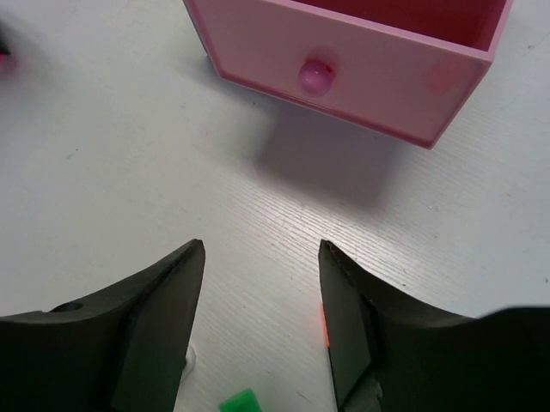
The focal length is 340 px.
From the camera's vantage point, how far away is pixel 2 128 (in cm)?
34.8

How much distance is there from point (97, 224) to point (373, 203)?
24.3cm

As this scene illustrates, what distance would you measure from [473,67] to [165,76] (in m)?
0.29

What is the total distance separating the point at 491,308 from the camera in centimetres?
24.4

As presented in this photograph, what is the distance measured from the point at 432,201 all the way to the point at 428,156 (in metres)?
0.04

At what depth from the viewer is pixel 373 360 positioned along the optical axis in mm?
69

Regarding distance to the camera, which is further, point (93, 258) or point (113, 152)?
point (113, 152)

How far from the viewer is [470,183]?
0.27 metres

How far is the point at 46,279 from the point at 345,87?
0.29 m

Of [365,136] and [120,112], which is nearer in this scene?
[365,136]

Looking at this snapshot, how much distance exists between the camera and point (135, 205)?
303mm

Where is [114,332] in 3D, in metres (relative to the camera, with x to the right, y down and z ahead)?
(-0.032, 0.024, 0.066)

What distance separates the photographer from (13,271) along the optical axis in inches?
11.73

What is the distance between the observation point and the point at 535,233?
25.6 centimetres

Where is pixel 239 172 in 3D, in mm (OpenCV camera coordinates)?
(-32, -34, 301)

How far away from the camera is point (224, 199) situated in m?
0.29

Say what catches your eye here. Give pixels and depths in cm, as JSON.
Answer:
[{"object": "pulled-out pink drawer", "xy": [361, 77], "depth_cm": 17.2}]

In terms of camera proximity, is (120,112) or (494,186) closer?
(494,186)
